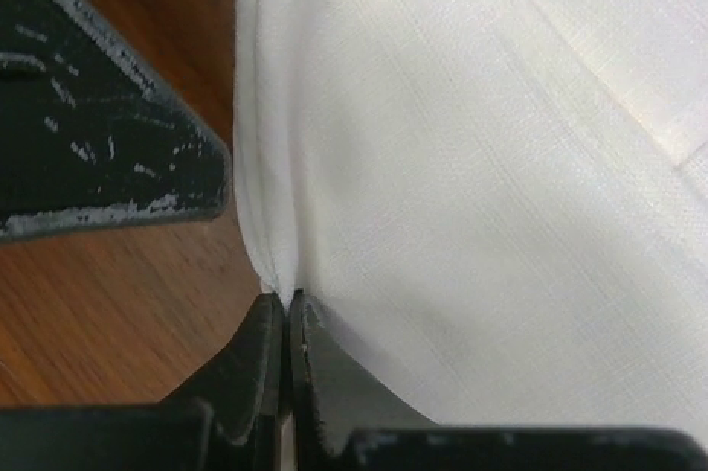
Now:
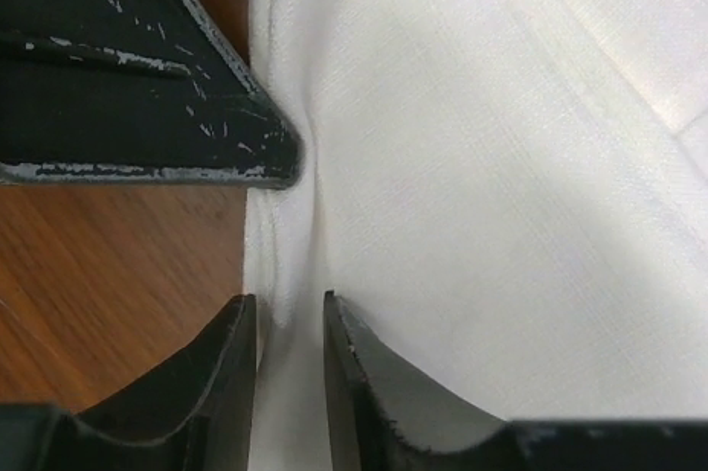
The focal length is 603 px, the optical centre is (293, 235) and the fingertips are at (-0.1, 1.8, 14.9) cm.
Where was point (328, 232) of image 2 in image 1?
[316, 267]
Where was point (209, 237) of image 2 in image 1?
[214, 291]
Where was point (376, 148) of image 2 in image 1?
[362, 179]
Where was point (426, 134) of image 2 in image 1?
[413, 165]
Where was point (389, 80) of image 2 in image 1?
[376, 108]
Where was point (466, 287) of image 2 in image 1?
[459, 323]
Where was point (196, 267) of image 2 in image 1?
[200, 324]
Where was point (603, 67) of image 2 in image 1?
[596, 96]
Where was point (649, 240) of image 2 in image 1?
[652, 274]
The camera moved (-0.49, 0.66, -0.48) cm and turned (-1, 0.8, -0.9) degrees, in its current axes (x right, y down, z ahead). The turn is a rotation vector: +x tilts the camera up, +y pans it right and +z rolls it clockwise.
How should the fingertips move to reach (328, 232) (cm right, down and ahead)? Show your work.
In image 1: (316, 267)
Lens distortion: small
Corrected for the turn = (316, 267) rotated by (1, -0.8, 0.9) degrees = (307, 257)
Shift in y = 257 - 232 = 25 px
Pixels from centre = 257 - 235 = 22 px
Depth = (focal length × move down - pixels from centre × move ahead) / shift = (603 × 0.66 - 22 × (-0.48)) / 25 = (397.98 - (-10.56)) / 25 = 408.54 / 25 = 16.3 cm
Right of the camera = (x - centre x) × depth / focal length = (328 - 293) × 16.3 / 603 = 0.9 cm
Down from the camera = (y - centre y) × depth / focal length = (232 - 235) × 16.3 / 603 = -0.1 cm
From the fingertips = (right, down, depth) - fingertips = (0.9, -0.1, 16.3) - (-0.1, 1.8, 14.9) = (1.0, -1.9, 1.4) cm
Between the fingers? no
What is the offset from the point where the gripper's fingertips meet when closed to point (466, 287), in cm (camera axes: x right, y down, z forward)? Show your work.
In image 1: (459, 323)
Lens distortion: small
Corrected for the turn = (459, 323) rotated by (1, -0.8, 0.9) degrees = (448, 314)
Shift in y = 314 - 287 = 27 px
Pixels from centre = 314 - 235 = 79 px
Depth = (focal length × move down - pixels from centre × move ahead) / shift = (603 × 0.66 - 79 × (-0.48)) / 27 = (397.98 - (-37.92)) / 27 = 435.9 / 27 = 16.1 cm
Right of the camera = (x - centre x) × depth / focal length = (466 - 293) × 16.1 / 603 = 4.6 cm
Down from the camera = (y - centre y) × depth / focal length = (287 - 235) × 16.1 / 603 = 1.4 cm
From the fingertips = (right, down, depth) - fingertips = (4.6, 1.4, 16.1) - (-0.1, 1.8, 14.9) = (4.7, -0.4, 1.2) cm
Between the fingers? maybe
